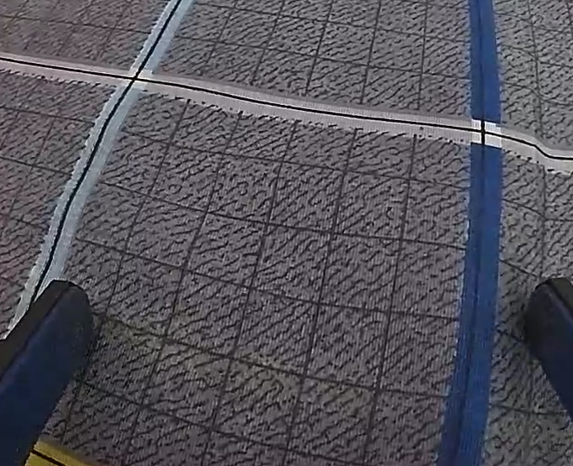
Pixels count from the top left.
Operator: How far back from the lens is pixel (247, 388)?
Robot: Around 0.11 m.
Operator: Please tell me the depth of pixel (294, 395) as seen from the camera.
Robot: Around 0.11 m.
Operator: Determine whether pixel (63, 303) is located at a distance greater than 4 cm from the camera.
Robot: Yes.
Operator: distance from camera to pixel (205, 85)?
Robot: Around 0.15 m.
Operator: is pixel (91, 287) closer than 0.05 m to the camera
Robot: No.
